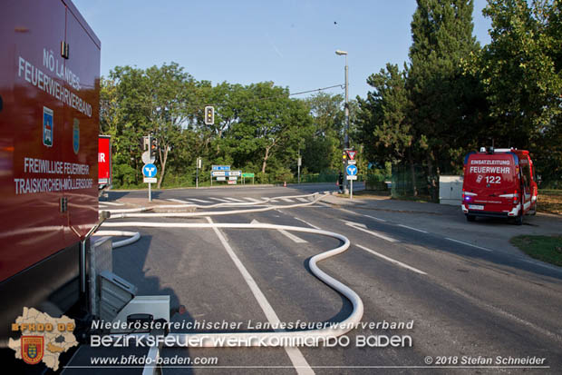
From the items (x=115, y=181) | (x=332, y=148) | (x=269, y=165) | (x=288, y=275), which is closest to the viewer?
(x=288, y=275)

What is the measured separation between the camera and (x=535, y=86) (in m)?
15.9

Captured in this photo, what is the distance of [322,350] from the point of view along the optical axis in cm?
416

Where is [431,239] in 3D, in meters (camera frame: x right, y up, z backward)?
(4.44, -1.53, -11.91)

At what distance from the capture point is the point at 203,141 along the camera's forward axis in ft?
182

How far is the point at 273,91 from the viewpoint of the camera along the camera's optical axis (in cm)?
5803

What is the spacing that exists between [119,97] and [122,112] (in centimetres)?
210

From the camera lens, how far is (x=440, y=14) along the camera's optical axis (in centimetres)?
2844

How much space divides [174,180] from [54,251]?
48581mm

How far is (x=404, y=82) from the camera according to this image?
1099 inches

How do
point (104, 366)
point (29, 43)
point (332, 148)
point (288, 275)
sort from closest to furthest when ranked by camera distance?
point (29, 43)
point (104, 366)
point (288, 275)
point (332, 148)

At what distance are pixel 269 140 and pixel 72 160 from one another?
55.1 m

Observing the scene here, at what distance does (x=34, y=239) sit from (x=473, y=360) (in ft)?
13.2

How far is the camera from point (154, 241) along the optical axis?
10.5 meters

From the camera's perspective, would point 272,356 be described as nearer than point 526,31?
Yes

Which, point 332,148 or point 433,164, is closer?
point 433,164

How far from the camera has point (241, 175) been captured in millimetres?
53688

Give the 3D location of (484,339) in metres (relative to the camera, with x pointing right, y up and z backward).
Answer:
(2.27, -1.69, -4.49)

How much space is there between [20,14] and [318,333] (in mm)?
3761

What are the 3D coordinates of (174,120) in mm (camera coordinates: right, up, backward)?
(-12728, 8016, -48062)

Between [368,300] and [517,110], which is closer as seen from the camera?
[368,300]

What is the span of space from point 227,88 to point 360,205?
39.4 meters

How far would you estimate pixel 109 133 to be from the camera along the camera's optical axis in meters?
43.8
